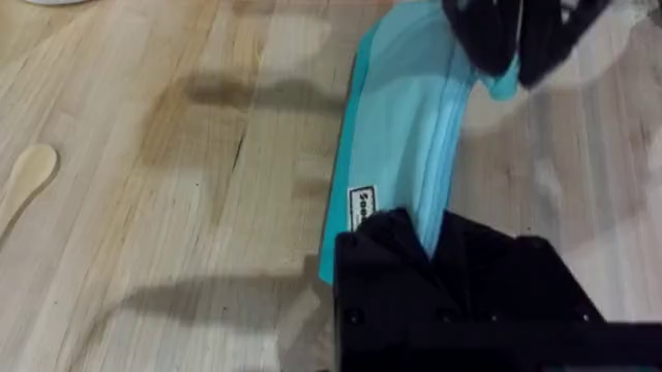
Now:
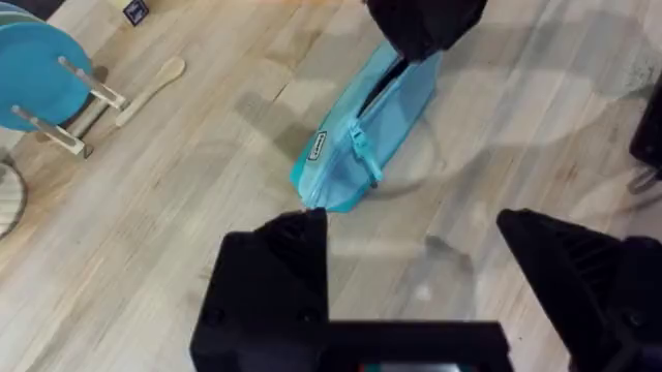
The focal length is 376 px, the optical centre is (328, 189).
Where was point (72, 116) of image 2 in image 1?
out of view
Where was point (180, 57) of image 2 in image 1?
[42, 143]
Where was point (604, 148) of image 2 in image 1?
[656, 92]
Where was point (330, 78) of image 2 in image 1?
[305, 104]
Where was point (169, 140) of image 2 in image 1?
[72, 294]
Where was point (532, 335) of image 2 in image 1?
out of view
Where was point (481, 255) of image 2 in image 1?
[612, 280]
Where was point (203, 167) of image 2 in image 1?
[157, 320]
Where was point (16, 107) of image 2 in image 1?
out of view
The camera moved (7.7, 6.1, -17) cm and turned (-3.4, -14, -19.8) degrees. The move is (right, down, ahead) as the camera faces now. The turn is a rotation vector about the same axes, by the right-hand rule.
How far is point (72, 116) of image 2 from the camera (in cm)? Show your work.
In image 1: out of view, so can't triangulate
Depth ≈ 44.5 cm
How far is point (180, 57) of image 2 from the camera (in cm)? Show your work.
In image 1: (42, 143)
Lens distortion: small
Corrected for the turn = (42, 143) rotated by (3.4, 14, 19.8) degrees = (193, 59)
Shift in x = 193 − 180 = 13 px
Pixels from centre = 193 − 328 = -135 px
Depth = (focal length × move right − pixels from centre × move ahead) / shift = (376 × 7.7 − (-135) × (-17)) / 13 = (2895.2 − 2295) / 13 = 600.2 / 13 = 46.2 cm
